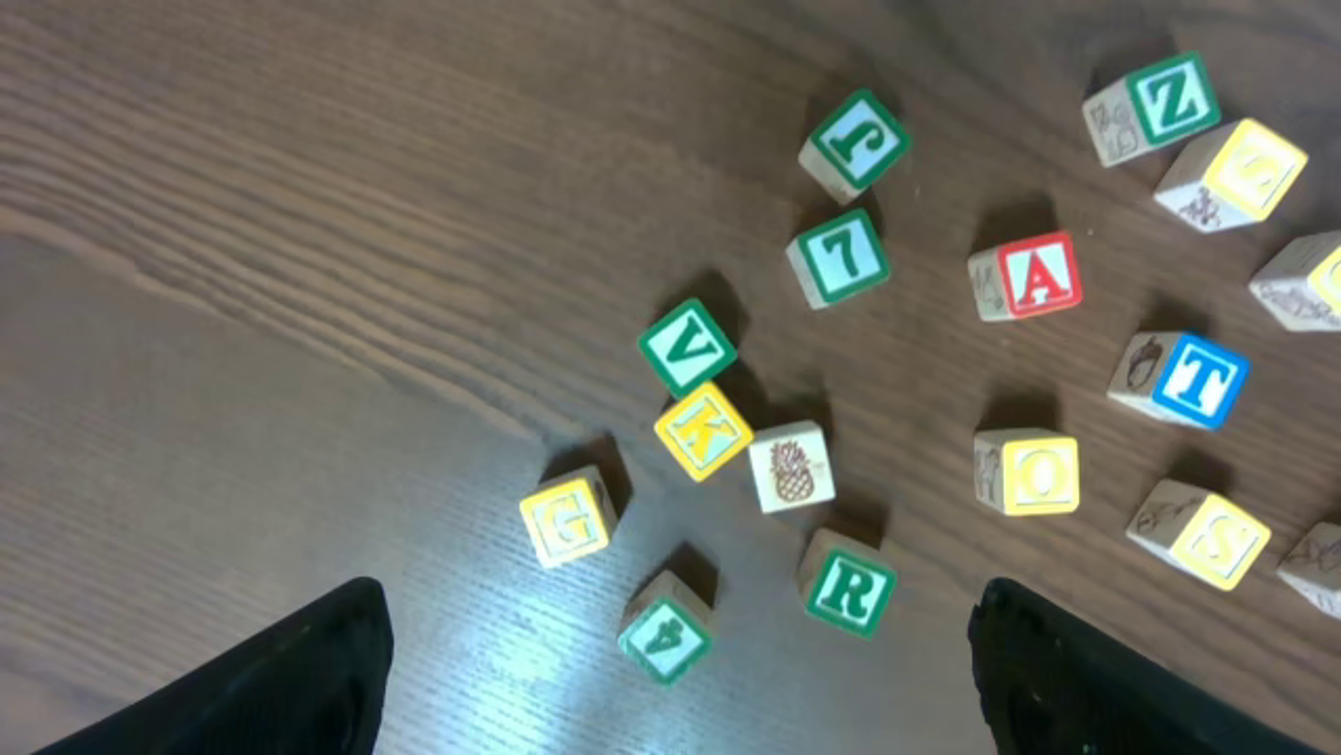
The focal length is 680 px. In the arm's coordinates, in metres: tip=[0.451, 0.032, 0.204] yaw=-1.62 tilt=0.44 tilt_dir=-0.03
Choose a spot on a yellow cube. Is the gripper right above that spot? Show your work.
Yellow cube: at (705, 433)
Going straight down, the gripper lands at: (676, 452)
Error right in the image ≈ 0.012 m
Error up in the image ≈ 0.008 m
Image right, in the arm's axes = (cos(yaw), sin(yaw)) = (cos(-1.62), sin(-1.62)) = (-0.049, -0.999)
Image up, in the arm's axes = (-sin(yaw), cos(yaw)) = (0.999, -0.049)
Move = error right × image right + error up × image up = 0.012 × (-0.049, -0.999) + 0.008 × (0.999, -0.049) = (0.007, -0.012) m
Goal = tip + move = (0.451, 0.032) + (0.007, -0.012) = (0.458, 0.020) m
Length of the move = √(0.007² + (-0.012)²) = 0.014 m
Lined up (within 0.02 m)? 0.014 < 0.02, so yes
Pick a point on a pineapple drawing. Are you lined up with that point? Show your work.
Pineapple drawing: at (793, 481)
Going straight down, the gripper lands at: (676, 452)
Error right in the image ≈ 0.048 m
Error up in the image ≈ -0.011 m
Image right, in the arm's axes = (cos(yaw), sin(yaw)) = (cos(-1.62), sin(-1.62)) = (-0.049, -0.999)
Image up, in the arm's axes = (-sin(yaw), cos(yaw)) = (0.999, -0.049)
Move = error right × image right + error up × image up = 0.048 × (-0.049, -0.999) + (-0.011) × (0.999, -0.049) = (-0.013, -0.047) m
Goal = tip + move = (0.451, 0.032) + (-0.013, -0.047) = (0.438, -0.015) m
Length of the move = √((-0.013)² + (-0.047)²) = 0.049 m
Lined up (within 0.02 m)? 0.049 ≥ 0.02, so no
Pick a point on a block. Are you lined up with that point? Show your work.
Block: at (1189, 525)
Going straight down, the gripper lands at: (676, 452)
Error right in the image ≈ 0.206 m
Error up in the image ≈ -0.027 m
Image right, in the arm's axes = (cos(yaw), sin(yaw)) = (cos(-1.62), sin(-1.62)) = (-0.049, -0.999)
Image up, in the arm's axes = (-sin(yaw), cos(yaw)) = (0.999, -0.049)
Move = error right × image right + error up × image up = 0.206 × (-0.049, -0.999) + (-0.027) × (0.999, -0.049) = (-0.037, -0.204) m
Goal = tip + move = (0.451, 0.032) + (-0.037, -0.204) = (0.414, -0.172) m
Length of the move = √((-0.037)² + (-0.204)²) = 0.207 m
Lined up (within 0.02 m)? 0.207 ≥ 0.02, so no
